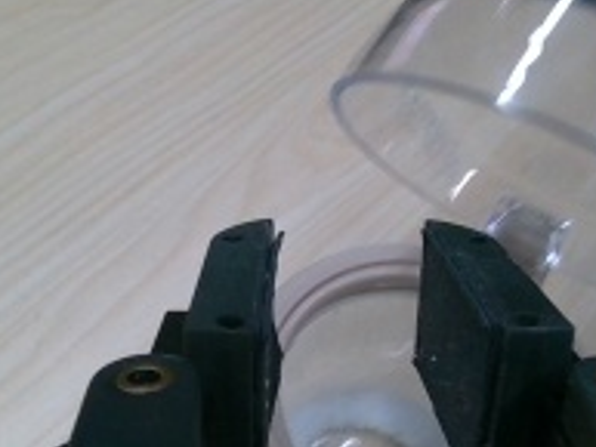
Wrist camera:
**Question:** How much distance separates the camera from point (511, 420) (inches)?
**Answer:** roughly 3.1 inches

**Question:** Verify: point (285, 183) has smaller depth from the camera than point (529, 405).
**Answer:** no

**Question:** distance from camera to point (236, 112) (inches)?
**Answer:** roughly 13.2 inches

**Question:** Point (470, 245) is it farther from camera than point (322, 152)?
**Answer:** no

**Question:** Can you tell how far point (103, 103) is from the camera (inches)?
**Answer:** roughly 13.1 inches

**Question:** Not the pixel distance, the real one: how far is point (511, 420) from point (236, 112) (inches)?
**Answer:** roughly 10.7 inches

